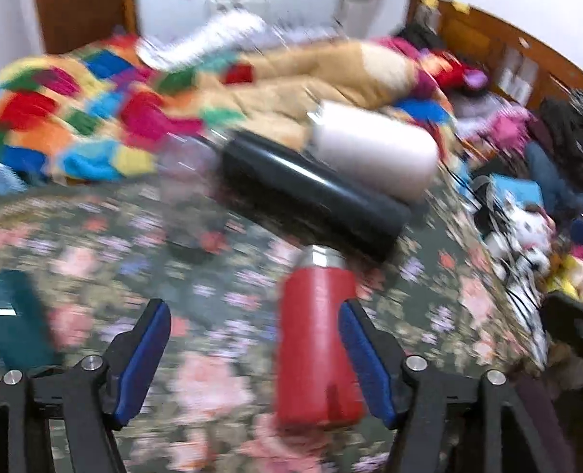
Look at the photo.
Of the spot at (97, 51) and the spot at (16, 355), nearest the camera position is the spot at (16, 355).
In this photo, of the spot at (324, 192) and the spot at (230, 421), the one closer to the camera is the spot at (230, 421).
Out of the spot at (472, 38) and the teal cup @ (14, 321), closest to the camera is the teal cup @ (14, 321).
A string stretched from the teal cup @ (14, 321) to the spot at (230, 421) would measure 18.2 centimetres.
Looking at the spot at (151, 421) and the spot at (179, 285), the one further back is the spot at (179, 285).
The real-world distance between the spot at (324, 192) and the spot at (97, 51) is approximately 96.7 centimetres.
